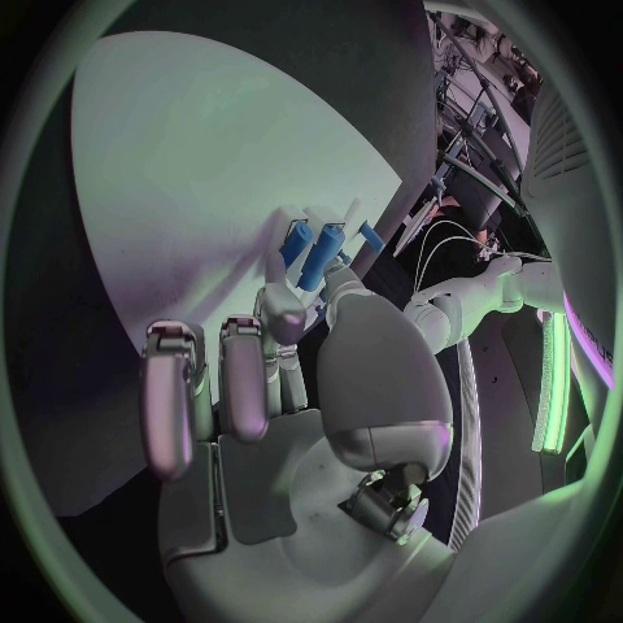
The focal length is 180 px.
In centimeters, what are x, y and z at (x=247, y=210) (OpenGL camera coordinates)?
(-3.6, 4.9, -9.7)

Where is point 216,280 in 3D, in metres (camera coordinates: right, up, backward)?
(-0.064, 0.017, -0.114)

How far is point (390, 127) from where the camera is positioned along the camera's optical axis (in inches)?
5.23

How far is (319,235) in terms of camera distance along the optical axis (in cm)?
14.3

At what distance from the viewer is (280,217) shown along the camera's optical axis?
118 mm

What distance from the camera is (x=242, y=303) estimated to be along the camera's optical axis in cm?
15.6

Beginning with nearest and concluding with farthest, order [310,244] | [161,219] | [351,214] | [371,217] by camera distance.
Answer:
[161,219] < [310,244] < [351,214] < [371,217]

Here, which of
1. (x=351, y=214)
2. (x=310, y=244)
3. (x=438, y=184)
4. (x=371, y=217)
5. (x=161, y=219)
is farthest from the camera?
(x=438, y=184)

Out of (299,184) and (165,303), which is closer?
(165,303)

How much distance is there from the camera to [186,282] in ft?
0.307

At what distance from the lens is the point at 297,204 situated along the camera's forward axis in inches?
4.91

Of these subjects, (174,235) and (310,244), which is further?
(310,244)

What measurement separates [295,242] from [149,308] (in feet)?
0.338

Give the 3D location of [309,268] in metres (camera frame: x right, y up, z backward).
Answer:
(0.003, 0.032, -0.162)

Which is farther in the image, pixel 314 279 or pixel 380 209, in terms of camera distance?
pixel 380 209

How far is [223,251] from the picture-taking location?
103mm

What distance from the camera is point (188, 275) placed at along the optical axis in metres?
0.092

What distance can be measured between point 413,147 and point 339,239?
22.1 centimetres

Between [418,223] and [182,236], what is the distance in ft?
5.653

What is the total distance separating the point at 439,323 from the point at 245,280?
320mm

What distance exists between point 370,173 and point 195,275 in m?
0.192

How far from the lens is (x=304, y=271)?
0.167 m

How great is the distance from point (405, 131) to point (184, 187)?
0.247 metres
